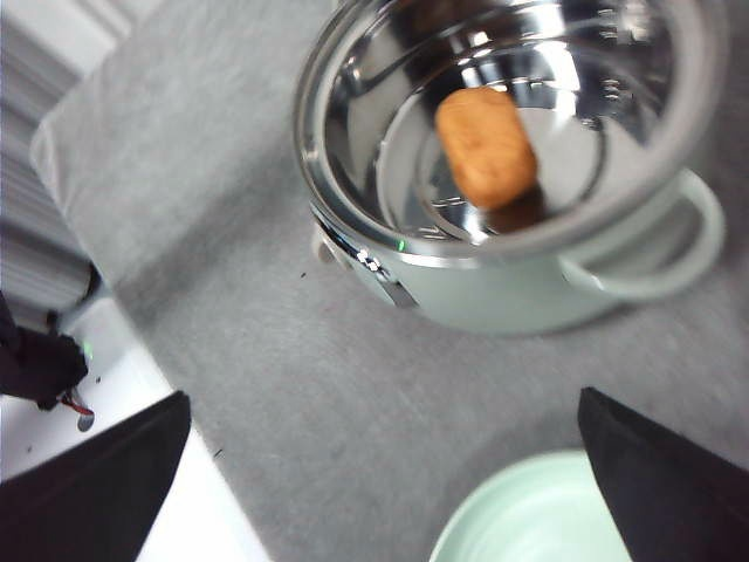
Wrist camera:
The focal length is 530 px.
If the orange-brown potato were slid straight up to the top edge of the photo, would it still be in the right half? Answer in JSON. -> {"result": "yes"}
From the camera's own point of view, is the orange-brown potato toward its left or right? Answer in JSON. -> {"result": "right"}
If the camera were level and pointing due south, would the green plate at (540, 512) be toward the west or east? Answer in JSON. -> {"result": "west"}
